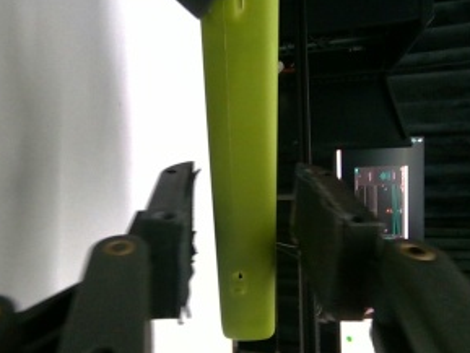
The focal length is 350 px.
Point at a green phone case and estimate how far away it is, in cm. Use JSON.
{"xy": [241, 20], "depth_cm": 8.3}
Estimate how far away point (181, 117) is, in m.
0.328
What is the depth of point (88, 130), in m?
0.186
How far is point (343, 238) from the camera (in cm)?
7.6
